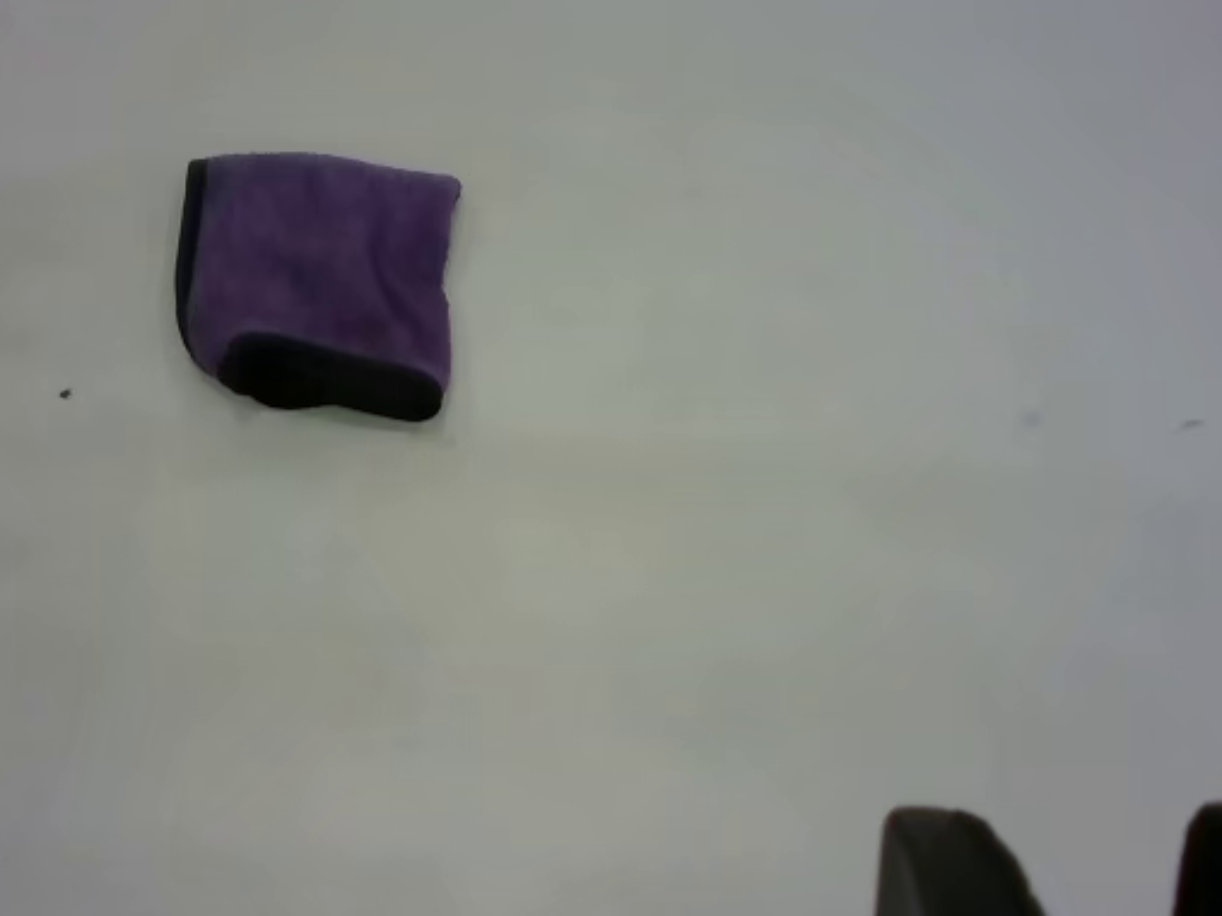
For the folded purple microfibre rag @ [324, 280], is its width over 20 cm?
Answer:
no
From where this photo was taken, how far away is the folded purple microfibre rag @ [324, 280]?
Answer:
0.587 m
